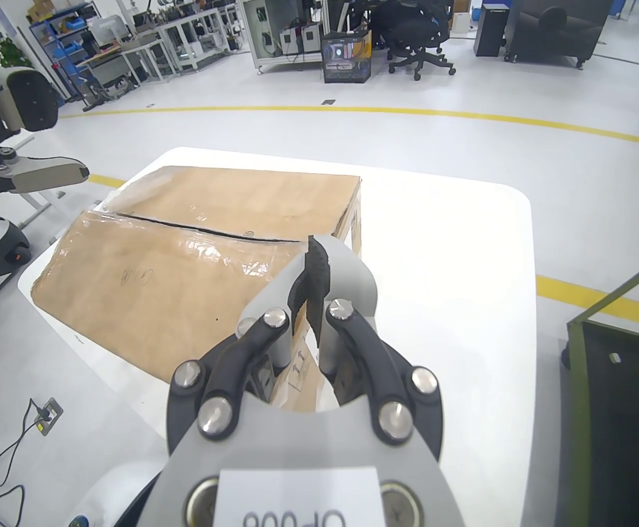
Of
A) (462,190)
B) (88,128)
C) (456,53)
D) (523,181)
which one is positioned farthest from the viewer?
(88,128)

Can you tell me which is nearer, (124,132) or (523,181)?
(523,181)

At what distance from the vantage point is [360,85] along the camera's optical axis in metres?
2.39

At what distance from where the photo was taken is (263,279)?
181 mm

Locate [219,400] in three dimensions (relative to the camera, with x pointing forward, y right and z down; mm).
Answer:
(57, -22, 36)

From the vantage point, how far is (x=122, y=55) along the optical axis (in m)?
3.73

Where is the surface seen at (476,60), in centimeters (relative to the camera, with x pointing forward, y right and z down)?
(247.4, 183.7, -214.9)

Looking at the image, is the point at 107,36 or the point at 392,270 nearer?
the point at 392,270

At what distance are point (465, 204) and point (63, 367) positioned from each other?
166.0cm

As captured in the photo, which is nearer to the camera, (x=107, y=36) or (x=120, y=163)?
(x=120, y=163)

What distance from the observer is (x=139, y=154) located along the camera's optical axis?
228.9 cm

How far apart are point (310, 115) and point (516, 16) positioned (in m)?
2.38

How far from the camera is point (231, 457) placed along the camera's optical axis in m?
0.05

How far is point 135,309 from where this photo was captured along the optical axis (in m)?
0.20

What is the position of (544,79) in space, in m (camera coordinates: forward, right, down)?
(2.004, 2.201, -1.636)

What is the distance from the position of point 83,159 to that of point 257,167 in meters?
3.12

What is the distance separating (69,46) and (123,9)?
3.670ft

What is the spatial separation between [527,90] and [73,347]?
10.436 feet

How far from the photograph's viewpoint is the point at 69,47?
3.50 metres

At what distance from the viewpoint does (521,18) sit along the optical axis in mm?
2038

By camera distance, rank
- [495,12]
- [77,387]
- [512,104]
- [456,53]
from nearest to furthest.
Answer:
1. [77,387]
2. [512,104]
3. [495,12]
4. [456,53]

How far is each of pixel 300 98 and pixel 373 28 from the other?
116.3cm

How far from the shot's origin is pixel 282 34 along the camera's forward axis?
2753 millimetres
